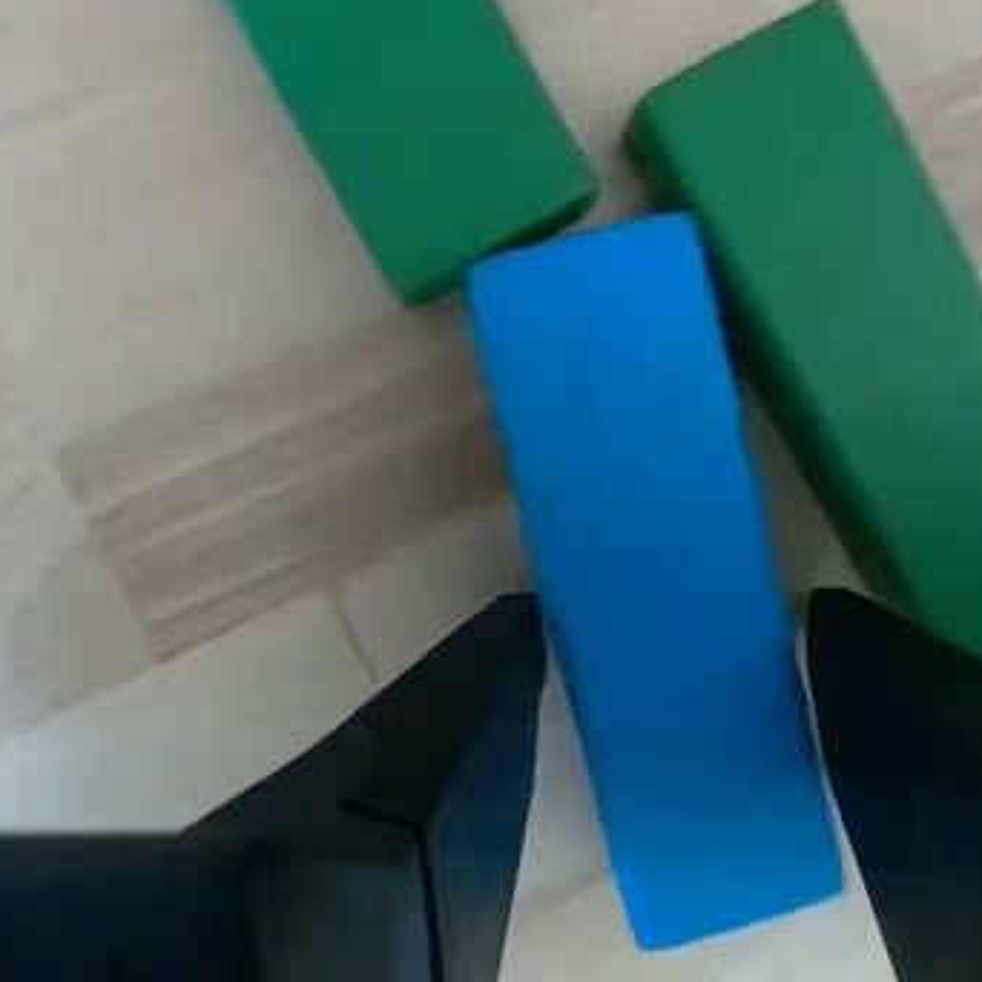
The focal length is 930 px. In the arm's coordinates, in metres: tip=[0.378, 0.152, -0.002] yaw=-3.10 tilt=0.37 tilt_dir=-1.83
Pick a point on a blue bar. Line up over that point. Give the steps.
Blue bar: at (650, 581)
Going straight down, the gripper lands at: (658, 628)
Offset right in the image: about -0.004 m
Offset up in the image: about 0.008 m
Image right, in the arm's axes = (cos(yaw), sin(yaw)) = (cos(-3.10), sin(-3.10)) = (-0.999, -0.042)
Image up, in the arm's axes = (-sin(yaw), cos(yaw)) = (0.042, -0.999)
Move = offset right * image right + offset up * image up = -0.004 * (-0.999, -0.042) + 0.008 * (0.042, -0.999) = (0.004, -0.008) m
Goal = tip + move = (0.378, 0.152) + (0.004, -0.008) = (0.382, 0.144) m
Length of the move = sqrt(0.004^2 + (-0.008)^2) = 0.009 m
Lined up already (within 0.02 m)? 0.009 < 0.02, so yes
